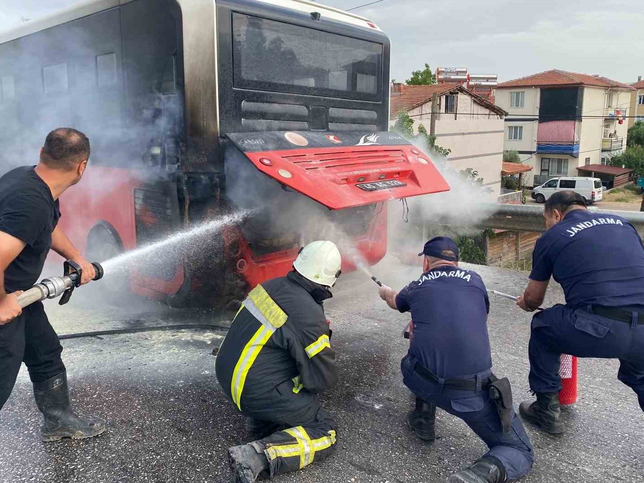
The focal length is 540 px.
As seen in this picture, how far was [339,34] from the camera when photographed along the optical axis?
5167 millimetres

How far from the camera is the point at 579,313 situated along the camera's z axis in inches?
115

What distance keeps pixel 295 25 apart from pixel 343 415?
3.30 meters

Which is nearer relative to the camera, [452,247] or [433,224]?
[452,247]

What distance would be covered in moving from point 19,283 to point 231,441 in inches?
55.0

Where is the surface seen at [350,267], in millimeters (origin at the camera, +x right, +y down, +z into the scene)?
(295, 267, 5559)

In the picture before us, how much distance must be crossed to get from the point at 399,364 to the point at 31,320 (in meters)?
2.50

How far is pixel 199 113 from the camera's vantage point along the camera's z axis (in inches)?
160

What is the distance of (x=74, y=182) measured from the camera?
9.30ft

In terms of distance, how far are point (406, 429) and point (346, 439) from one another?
374 mm

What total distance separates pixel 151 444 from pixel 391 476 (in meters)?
1.32

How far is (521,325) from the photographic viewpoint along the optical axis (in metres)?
4.84

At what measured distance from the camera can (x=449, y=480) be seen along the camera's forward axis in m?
2.46

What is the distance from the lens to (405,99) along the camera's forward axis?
2820 centimetres

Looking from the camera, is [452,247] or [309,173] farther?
[309,173]

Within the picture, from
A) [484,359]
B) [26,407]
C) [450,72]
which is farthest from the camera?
[450,72]

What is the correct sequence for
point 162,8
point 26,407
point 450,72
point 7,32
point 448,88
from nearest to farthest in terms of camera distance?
point 26,407 → point 162,8 → point 7,32 → point 448,88 → point 450,72

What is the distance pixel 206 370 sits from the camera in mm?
3891

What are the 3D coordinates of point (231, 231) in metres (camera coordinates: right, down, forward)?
(-0.73, -0.08, 4.31)

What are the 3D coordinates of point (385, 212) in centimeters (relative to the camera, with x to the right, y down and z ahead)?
(71, -33, 594)

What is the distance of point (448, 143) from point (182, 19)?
26.7 meters

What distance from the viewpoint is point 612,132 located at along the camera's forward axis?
4939cm

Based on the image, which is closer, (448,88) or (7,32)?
(7,32)
